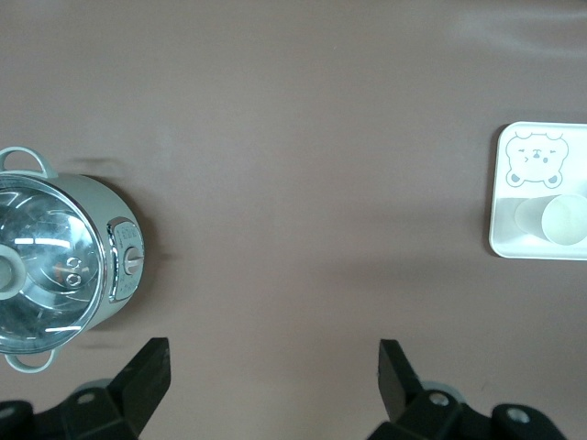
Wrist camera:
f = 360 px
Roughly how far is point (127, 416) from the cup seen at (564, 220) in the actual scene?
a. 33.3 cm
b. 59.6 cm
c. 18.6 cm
b
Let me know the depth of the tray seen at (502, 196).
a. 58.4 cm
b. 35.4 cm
a
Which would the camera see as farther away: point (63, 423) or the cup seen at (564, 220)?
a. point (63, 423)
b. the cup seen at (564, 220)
b
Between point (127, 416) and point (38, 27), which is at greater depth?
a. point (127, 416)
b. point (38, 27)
b
